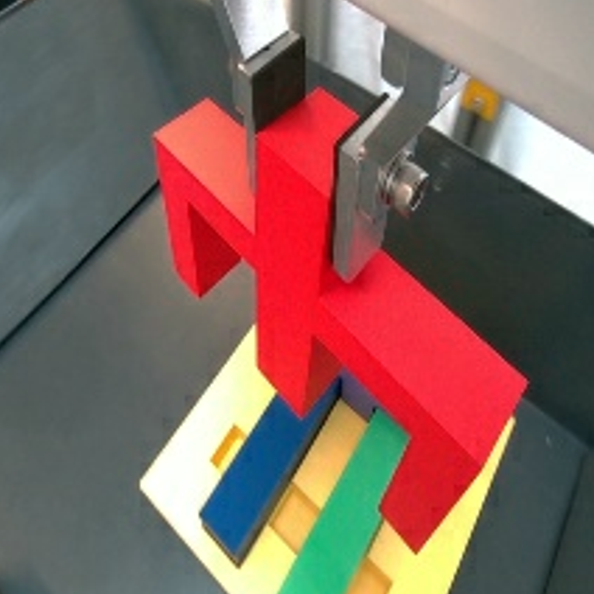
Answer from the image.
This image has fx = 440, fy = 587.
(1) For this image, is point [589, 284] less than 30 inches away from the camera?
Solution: Yes
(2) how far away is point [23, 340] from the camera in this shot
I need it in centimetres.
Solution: 47.4 centimetres
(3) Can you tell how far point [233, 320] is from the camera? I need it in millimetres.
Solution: 488 millimetres
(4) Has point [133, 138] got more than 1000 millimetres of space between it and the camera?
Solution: No
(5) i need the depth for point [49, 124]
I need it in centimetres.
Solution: 50.4 centimetres
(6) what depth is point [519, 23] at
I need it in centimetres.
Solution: 6.6 centimetres
